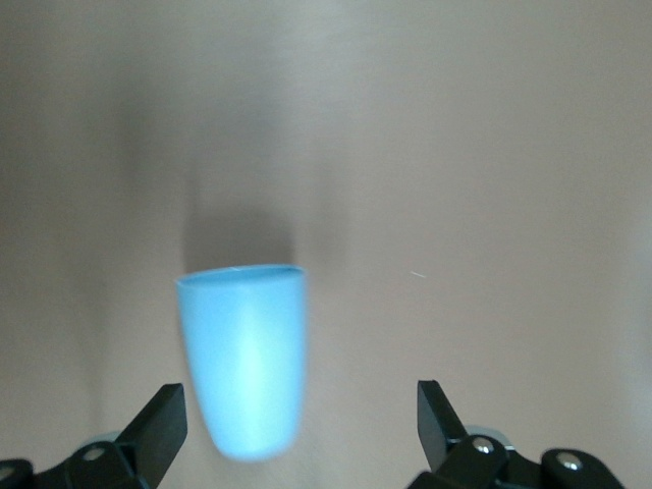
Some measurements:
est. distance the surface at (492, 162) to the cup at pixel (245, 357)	0.231 meters
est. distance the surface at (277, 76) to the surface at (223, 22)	0.051 meters
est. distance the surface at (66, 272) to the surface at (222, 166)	0.123 meters
